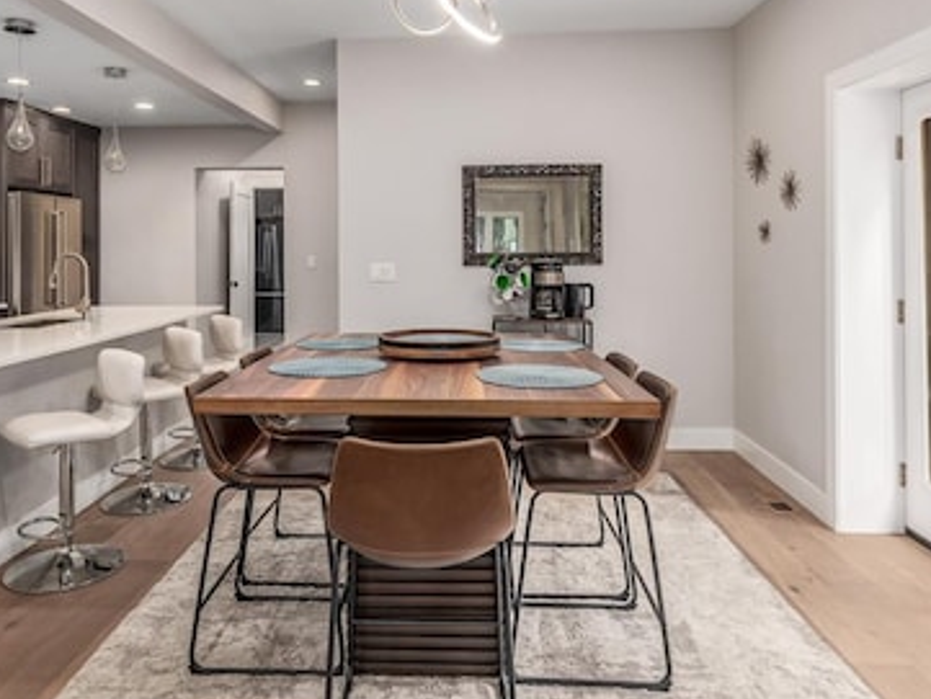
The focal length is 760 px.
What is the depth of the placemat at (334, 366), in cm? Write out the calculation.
Endpoints: (269, 367), (384, 367)
Real size ≈ 35.7 cm
Size in pixels = 384 − 269 = 115 px
Distance = focal length × real size / size in pixels = 760 × 35.7 / 115 = 235.9 cm
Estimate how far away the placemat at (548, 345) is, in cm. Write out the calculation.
Endpoints: (500, 344), (584, 346)
Real size ≈ 32.0 cm
Size in pixels = √((584 − 500)² + (346 − 344)²) = 84 px
Distance = focal length × real size / size in pixels = 760 × 32.0 / 84 = 289.5 cm
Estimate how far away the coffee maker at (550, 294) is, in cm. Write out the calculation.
Endpoints: (548, 262), (548, 319)
Real size ≈ 34.0 cm
Size in pixels = 319 − 262 = 57 px
Distance = focal length × real size / size in pixels = 760 × 34.0 / 57 = 453.3 cm
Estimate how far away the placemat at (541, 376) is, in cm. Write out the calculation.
Endpoints: (479, 376), (602, 377)
Real size ≈ 35.6 cm
Size in pixels = √((602 − 479)² + (377 − 376)²) = 123 px
Distance = focal length × real size / size in pixels = 760 × 35.6 / 123 = 220.0 cm
